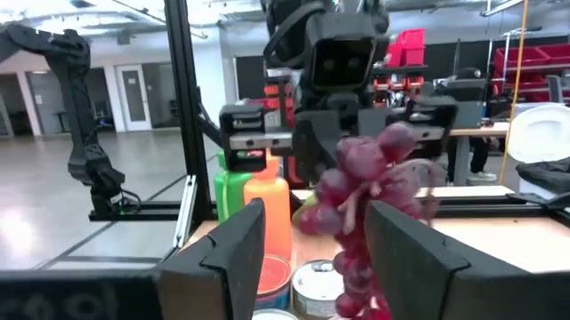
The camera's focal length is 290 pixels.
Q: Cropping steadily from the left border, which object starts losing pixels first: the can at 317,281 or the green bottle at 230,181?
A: the green bottle
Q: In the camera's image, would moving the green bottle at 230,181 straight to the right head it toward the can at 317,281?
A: yes
